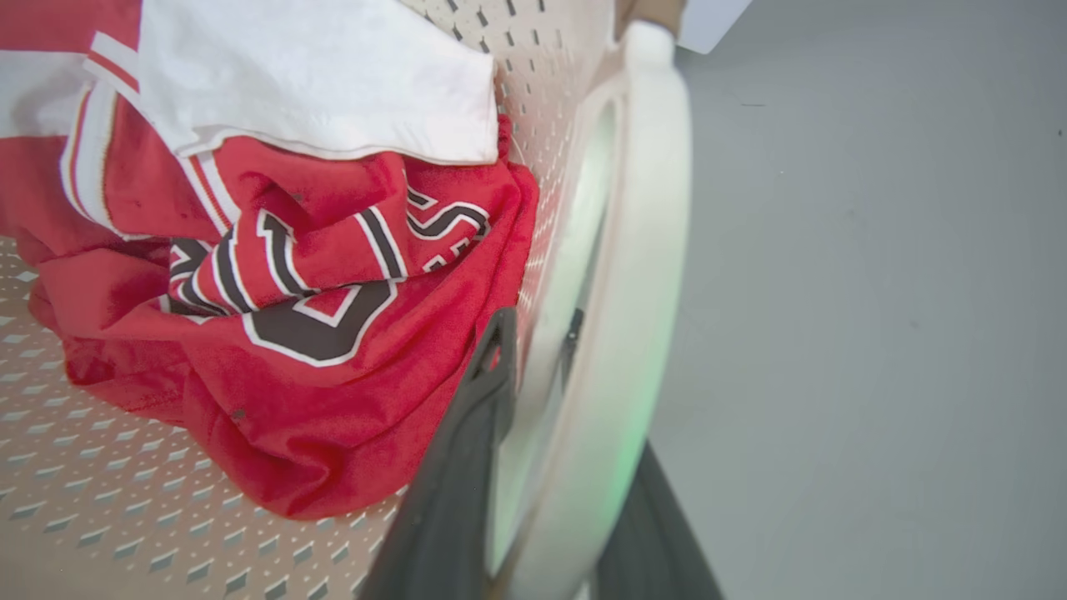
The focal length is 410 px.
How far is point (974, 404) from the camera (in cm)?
33.4
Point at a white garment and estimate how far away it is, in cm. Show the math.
Position in the image: (335, 77)
Opposite edges: (137, 73), (492, 84)
Size in the image = √((492 − 137)² + (84 − 73)²) = 355 px
True size ≈ 13.9 cm
Depth = focal length × true size ÷ size in the image = 410 × 13.9 ÷ 355 = 16.1 cm
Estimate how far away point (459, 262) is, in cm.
18.4
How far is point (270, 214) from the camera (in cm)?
15.7
